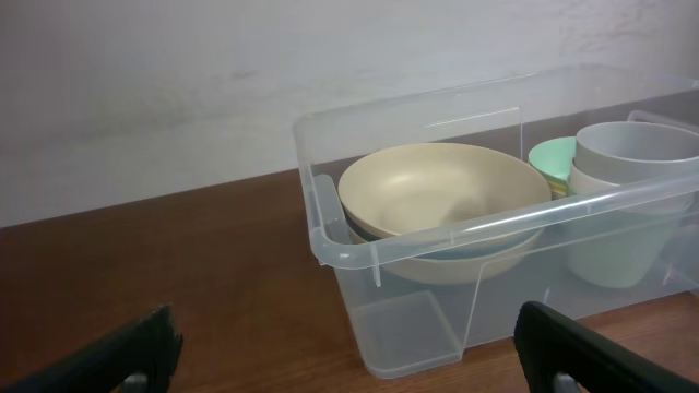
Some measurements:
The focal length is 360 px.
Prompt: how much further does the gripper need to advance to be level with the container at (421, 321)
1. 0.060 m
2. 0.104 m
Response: 2.

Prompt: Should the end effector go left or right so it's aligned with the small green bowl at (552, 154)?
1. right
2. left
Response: 1.

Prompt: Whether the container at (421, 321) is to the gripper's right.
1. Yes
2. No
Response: 1.

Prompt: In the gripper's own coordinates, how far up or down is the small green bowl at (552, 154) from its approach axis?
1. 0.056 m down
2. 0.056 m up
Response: 1.

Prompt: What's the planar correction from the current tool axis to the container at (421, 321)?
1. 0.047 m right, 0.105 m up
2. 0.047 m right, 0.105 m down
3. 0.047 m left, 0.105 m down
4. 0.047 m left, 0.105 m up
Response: 2.

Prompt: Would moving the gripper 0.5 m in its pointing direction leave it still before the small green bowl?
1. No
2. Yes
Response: 1.

